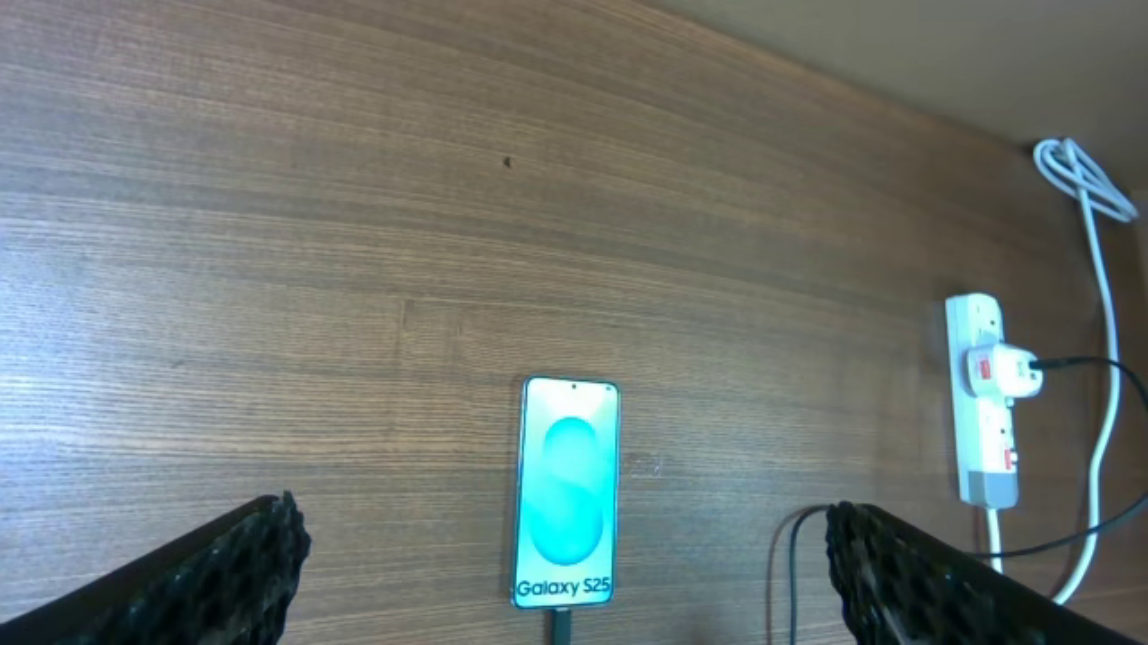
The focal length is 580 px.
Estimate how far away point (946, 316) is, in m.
0.582
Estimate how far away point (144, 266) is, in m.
0.310
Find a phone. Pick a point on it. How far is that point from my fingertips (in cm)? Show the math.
Where the fingertips would meet: at (569, 529), depth ≈ 9.5 cm
Phone: at (571, 409), depth ≈ 38.9 cm
Forward = object depth - fingertip depth = 38.9 - 9.5 = 29.4 cm
Right of the fingertips ≈ -0.2 cm
Down from the fingertips ≈ 2.3 cm
Total distance = √(forward² + right² + down²) = √(29.4² + (-0.2)² + 2.3²) = 29.5 cm
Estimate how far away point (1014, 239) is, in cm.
65.6
